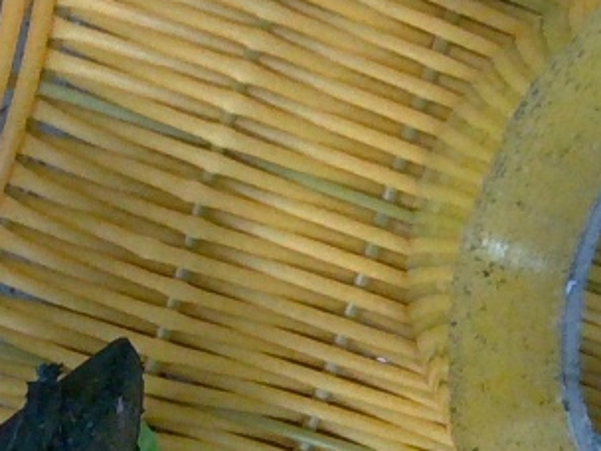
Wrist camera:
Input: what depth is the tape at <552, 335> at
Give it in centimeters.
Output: 9.5 centimeters
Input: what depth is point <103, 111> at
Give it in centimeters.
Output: 14.1 centimeters
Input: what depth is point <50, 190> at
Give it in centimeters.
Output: 14.2 centimeters
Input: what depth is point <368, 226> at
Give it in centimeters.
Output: 14.4 centimeters
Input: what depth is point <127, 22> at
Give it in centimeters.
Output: 14.0 centimeters
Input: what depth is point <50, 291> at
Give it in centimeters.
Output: 14.4 centimeters
